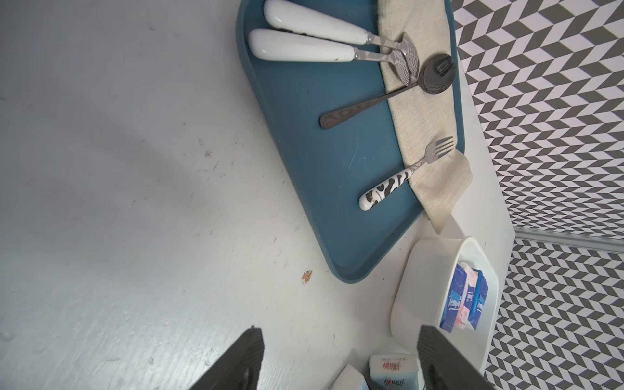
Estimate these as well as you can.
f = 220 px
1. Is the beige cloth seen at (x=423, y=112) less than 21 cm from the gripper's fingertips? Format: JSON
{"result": false}
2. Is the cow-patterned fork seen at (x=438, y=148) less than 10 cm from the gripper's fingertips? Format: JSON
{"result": false}
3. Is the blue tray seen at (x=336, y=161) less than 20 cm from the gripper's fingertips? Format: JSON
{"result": true}
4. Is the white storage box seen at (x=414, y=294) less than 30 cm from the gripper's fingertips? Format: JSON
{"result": true}
